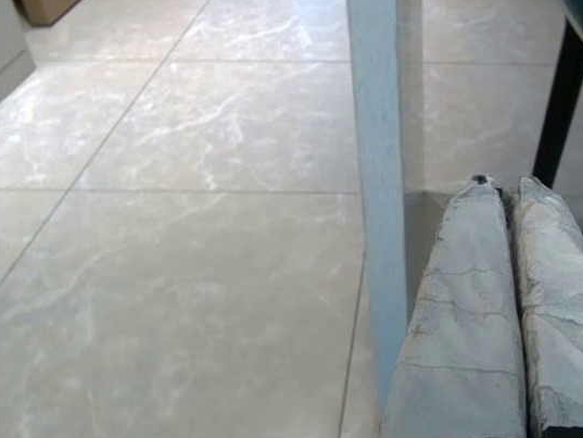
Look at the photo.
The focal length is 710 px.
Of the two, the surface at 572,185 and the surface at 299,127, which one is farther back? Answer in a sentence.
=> The more distant is the surface at 299,127.
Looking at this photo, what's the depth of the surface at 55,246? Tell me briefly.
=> Depth: 1.34 meters.
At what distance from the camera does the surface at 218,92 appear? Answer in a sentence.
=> The surface at 218,92 sits about 1.77 meters away.
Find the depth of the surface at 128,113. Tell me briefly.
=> Close to 1.72 meters.
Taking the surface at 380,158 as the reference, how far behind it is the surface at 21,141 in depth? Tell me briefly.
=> 1.02 meters farther.
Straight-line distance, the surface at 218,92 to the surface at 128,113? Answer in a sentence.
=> My estimate is 0.21 meters.
